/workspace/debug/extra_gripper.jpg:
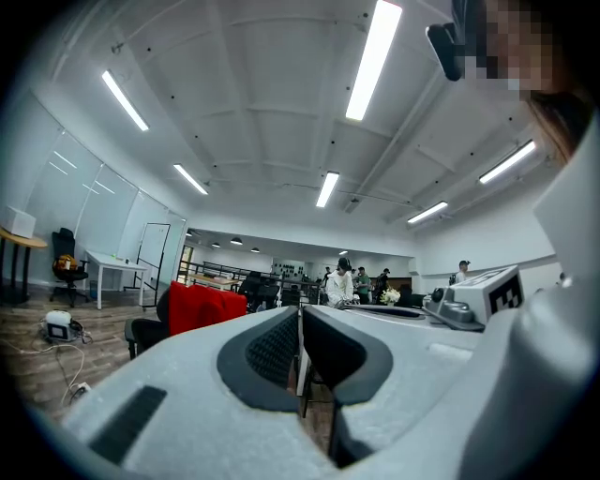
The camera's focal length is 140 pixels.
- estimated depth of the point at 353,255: 18 feet.
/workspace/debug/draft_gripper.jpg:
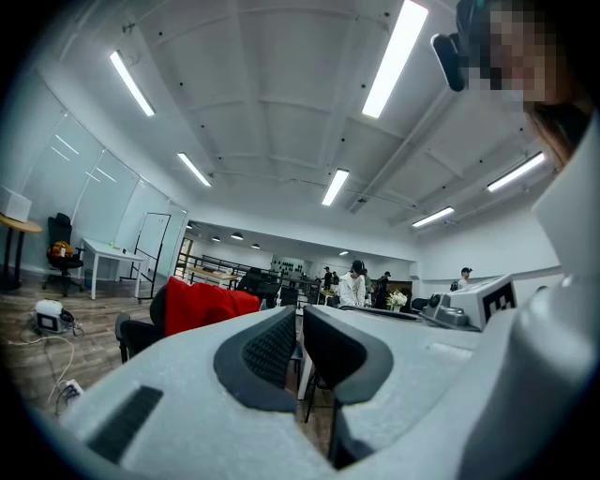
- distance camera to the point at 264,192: 15 feet.
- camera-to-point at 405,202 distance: 12 feet.
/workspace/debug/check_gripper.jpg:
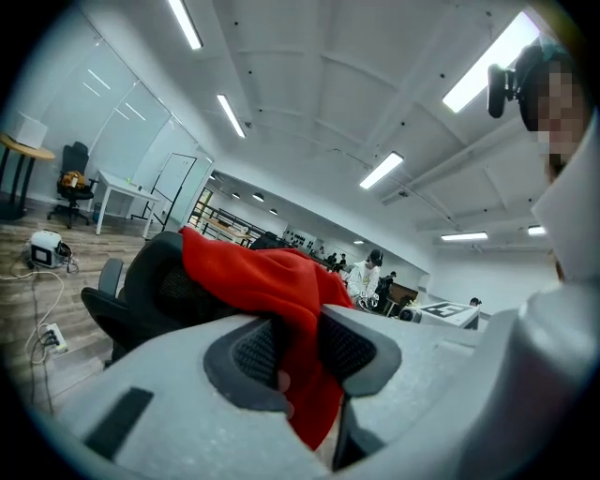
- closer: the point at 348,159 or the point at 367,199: The point at 348,159.
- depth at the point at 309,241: 18 feet.
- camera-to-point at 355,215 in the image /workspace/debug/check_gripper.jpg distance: 14 feet.
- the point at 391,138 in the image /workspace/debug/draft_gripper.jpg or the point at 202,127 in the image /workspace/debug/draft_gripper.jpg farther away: The point at 202,127 in the image /workspace/debug/draft_gripper.jpg.
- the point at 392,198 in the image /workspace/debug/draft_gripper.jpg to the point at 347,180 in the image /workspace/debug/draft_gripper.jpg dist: 5 feet.
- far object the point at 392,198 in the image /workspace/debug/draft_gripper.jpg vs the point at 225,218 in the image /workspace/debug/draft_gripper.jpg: The point at 225,218 in the image /workspace/debug/draft_gripper.jpg.
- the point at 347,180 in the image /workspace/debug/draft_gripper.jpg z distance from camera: 12 feet.
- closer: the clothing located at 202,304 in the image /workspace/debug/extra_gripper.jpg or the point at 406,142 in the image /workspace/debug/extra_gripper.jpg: The clothing located at 202,304 in the image /workspace/debug/extra_gripper.jpg.
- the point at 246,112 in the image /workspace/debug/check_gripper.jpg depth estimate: 9 feet.
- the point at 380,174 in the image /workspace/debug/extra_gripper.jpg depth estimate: 10 feet.
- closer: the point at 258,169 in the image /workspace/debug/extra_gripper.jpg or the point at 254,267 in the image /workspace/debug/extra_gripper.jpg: The point at 258,169 in the image /workspace/debug/extra_gripper.jpg.
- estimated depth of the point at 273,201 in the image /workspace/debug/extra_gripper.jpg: 16 feet.
